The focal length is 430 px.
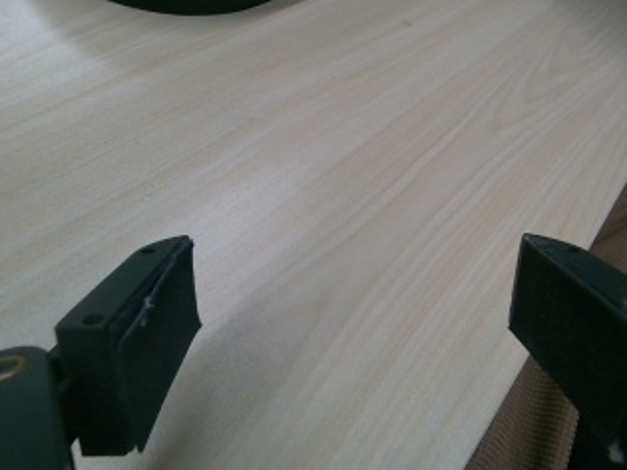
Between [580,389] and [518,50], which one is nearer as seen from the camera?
[580,389]

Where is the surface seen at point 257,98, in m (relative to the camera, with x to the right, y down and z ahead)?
(-0.025, -0.061, 0.192)

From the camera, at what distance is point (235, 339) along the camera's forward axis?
14.1cm

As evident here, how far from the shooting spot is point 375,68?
22.3cm

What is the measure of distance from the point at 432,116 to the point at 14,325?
0.195 meters

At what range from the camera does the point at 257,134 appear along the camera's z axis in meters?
0.182

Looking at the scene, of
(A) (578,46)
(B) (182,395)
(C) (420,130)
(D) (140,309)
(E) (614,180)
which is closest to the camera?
(D) (140,309)

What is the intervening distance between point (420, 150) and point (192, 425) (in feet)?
0.496

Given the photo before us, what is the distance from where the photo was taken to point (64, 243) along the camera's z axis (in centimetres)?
14.0

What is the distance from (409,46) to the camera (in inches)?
9.47

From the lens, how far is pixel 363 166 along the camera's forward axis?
19.0cm

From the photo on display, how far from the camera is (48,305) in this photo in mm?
130

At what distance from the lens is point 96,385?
2.61 inches

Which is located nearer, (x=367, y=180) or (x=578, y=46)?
(x=367, y=180)

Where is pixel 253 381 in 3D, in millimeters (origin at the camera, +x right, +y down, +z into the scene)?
(-19, 46, 136)

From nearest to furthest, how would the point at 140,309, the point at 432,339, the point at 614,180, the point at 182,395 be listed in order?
the point at 140,309
the point at 182,395
the point at 432,339
the point at 614,180

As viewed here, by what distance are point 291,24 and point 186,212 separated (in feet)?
0.407

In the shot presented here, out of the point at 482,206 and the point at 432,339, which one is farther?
the point at 482,206

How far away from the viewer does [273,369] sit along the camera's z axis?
14.0 cm

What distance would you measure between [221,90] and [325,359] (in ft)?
0.398

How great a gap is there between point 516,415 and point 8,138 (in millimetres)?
246

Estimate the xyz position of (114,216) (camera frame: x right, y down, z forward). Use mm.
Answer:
(-69, -7, 149)

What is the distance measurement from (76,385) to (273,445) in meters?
0.079
